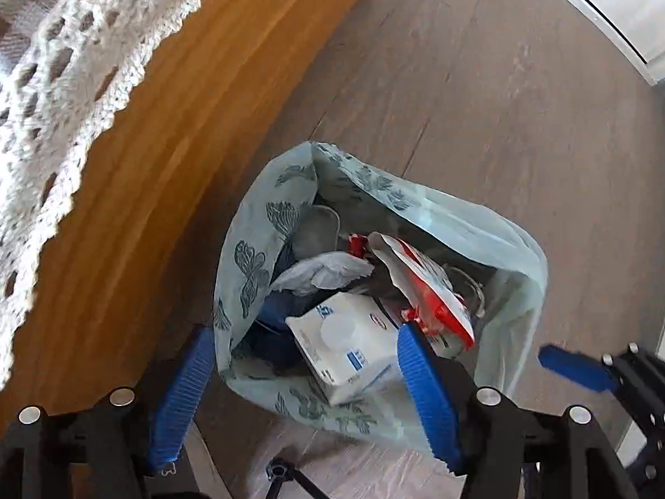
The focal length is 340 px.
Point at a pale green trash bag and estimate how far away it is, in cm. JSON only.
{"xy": [504, 253], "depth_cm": 24.7}
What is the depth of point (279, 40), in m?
0.239
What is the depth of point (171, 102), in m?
0.147
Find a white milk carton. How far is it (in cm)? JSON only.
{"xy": [342, 348], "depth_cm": 24.6}
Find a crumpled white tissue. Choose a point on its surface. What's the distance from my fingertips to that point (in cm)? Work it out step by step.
Where the fingertips would meet: at (302, 332), depth ~ 13.1 cm
Crumpled white tissue: at (320, 270), depth ~ 29.9 cm
Forward = object depth - fingertip depth = 29.9 - 13.1 = 16.8 cm
Right of the fingertips ~ 1.5 cm
Down from the fingertips ~ -1.1 cm
Straight-line distance = sqrt(forward**2 + right**2 + down**2) = sqrt(16.8**2 + 1.5**2 + (-1.1)**2) = 16.9 cm
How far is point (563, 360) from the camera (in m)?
0.156
